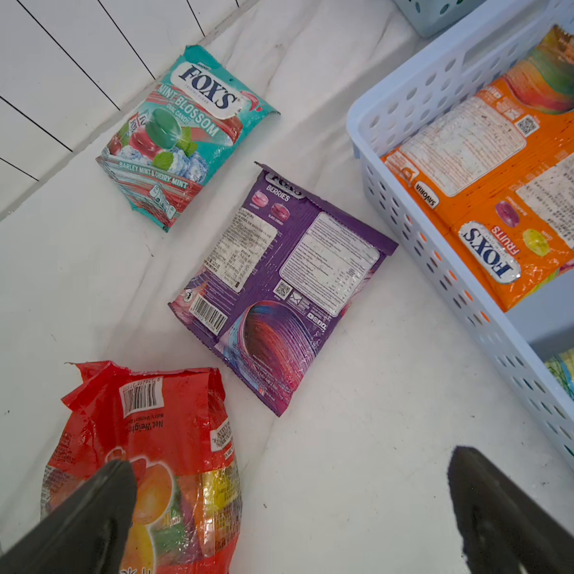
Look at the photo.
> Straight-line distance, gripper fingertips to the red bag @ (164,432) (inches)?
About 6.3 in.
> Current distance from fingertips to the purple bag @ (284,279) (inches)?
About 6.7 in.
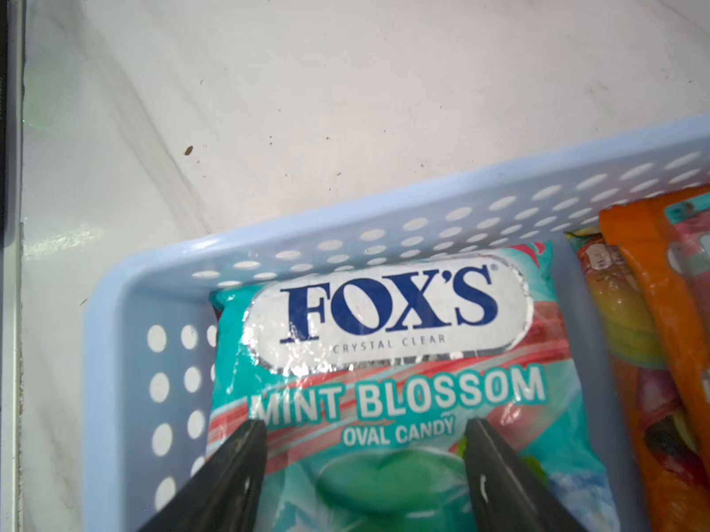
> Straight-line distance, gripper fingertips to the orange-edged bag @ (661,321) (inches)?
About 4.7 in.
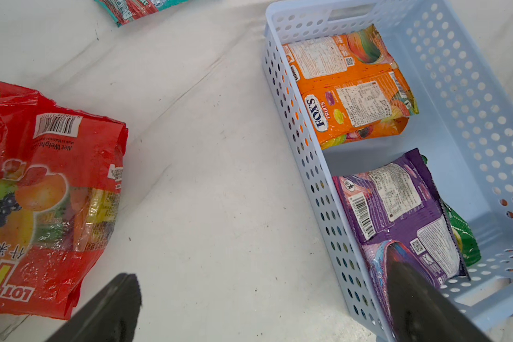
> Straight-line distance, gripper fingertips to the red bag @ (9,197) (inches)?
About 8.6 in.
